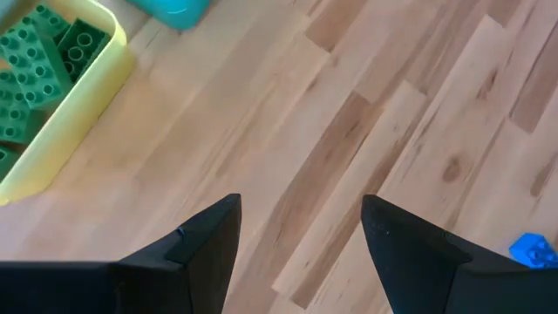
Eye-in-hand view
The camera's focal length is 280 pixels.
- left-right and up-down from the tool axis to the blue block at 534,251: Right by 27.4 cm, then down by 14.9 cm
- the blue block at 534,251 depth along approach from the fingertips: 16.5 cm
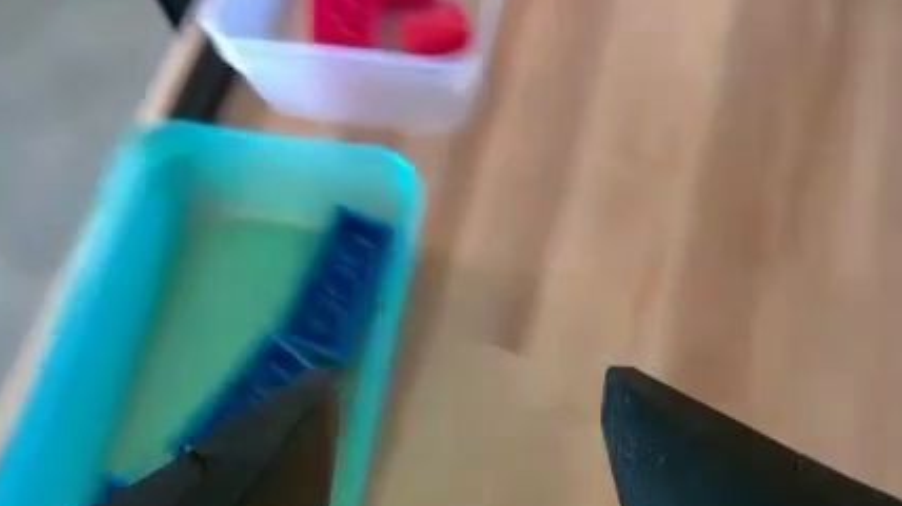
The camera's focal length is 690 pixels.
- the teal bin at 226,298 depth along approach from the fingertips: 20.2 cm
